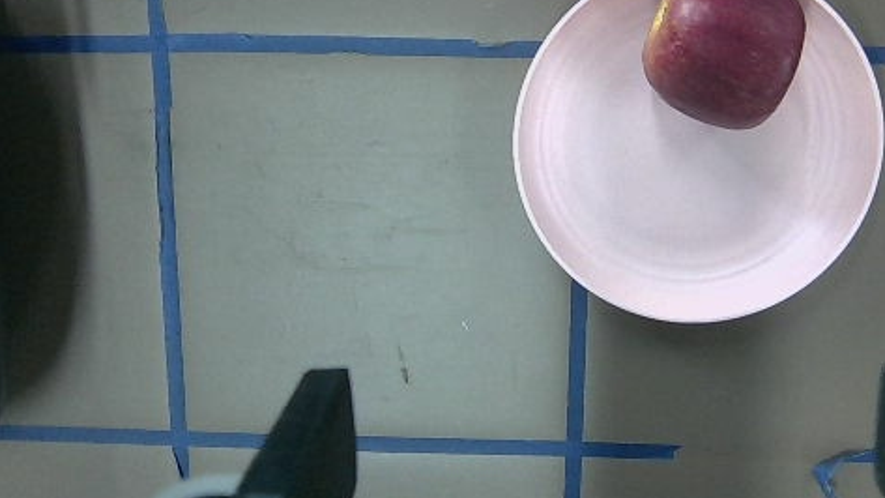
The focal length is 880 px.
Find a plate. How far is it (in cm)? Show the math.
Pixel: (687, 219)
Opposite edges: (513, 138), (884, 138)
Apparent size = 884 - 513 = 371 px
Actual size ≈ 19.7 cm
Distance from the camera = focal length * actual size / apparent size = 880 * 19.7 / 371 = 46.7 cm
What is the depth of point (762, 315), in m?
0.513
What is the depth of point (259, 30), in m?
0.488
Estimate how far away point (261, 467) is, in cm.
11.3
